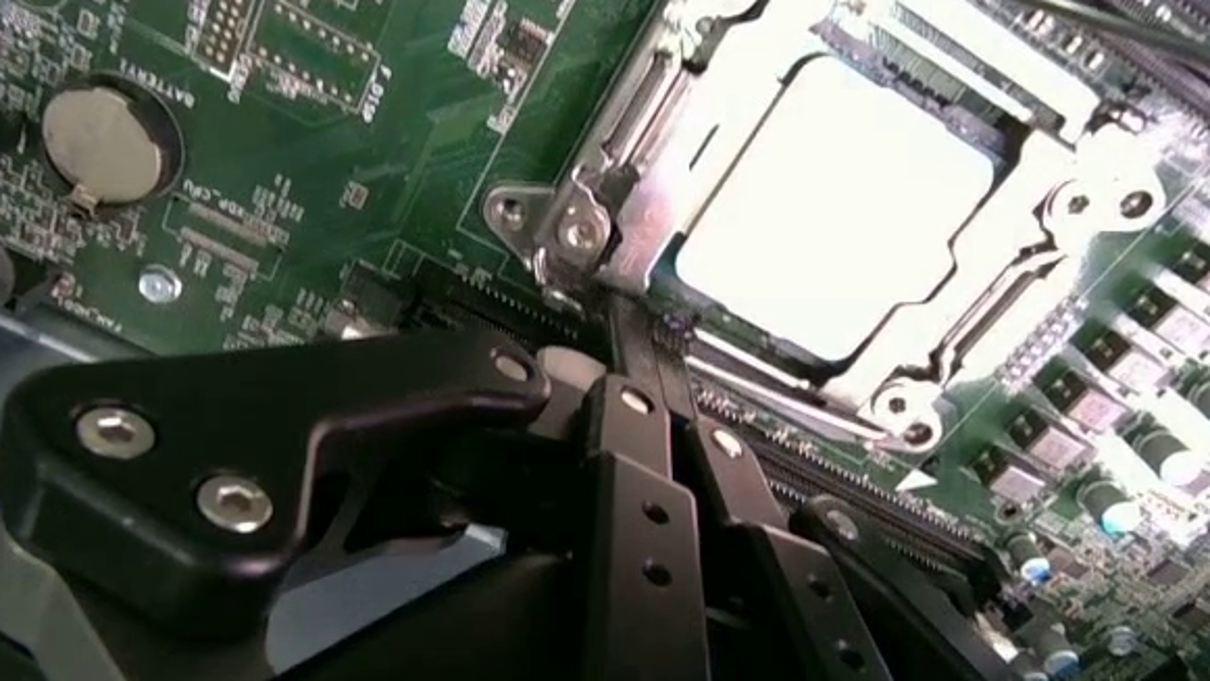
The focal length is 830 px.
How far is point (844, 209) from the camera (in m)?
0.137
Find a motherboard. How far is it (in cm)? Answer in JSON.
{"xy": [323, 213], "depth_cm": 15.0}
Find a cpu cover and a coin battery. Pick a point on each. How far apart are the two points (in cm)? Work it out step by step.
Cpu cover: pixel (636, 128), depth ≈ 13.4 cm
Coin battery: pixel (109, 140), depth ≈ 13.8 cm
Difference across the image ≈ 8.9 cm
Depth difference = 13.8 - 13.4 = 0.4 cm
Distance = √(difference across the image² + depth difference²) = √(8.9² + 0.4²) = 8.9 cm
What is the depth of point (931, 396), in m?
0.159
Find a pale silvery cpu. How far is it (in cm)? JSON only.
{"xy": [834, 192], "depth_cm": 13.5}
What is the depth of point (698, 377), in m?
0.163
